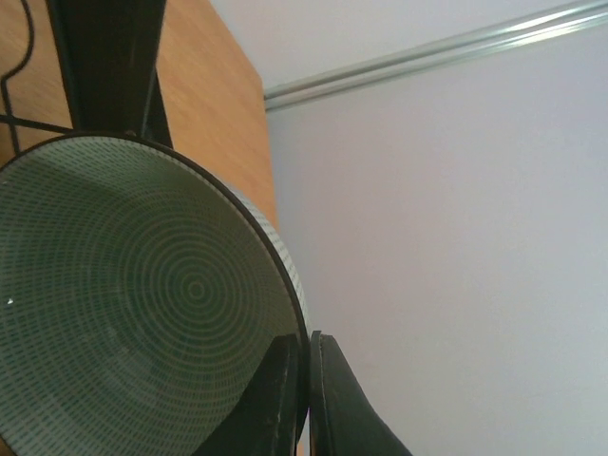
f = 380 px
How far is the green bowl at (161, 304) from where the picture was taken?
Approx. 14.4 cm
How do the spot at pixel (451, 354) and the spot at pixel (104, 426) compare, which is closer to the camera?
The spot at pixel (104, 426)
What is the distance between the camera and the spot at pixel (367, 284)?
Approx. 52.8 cm
Camera-to-spot at pixel (440, 419) range?
Approx. 47.1 cm
Find the depth of the spot at pixel (411, 397).
Approx. 48.4 cm
camera to the spot at pixel (503, 175) distance pls
Approx. 51.0 cm
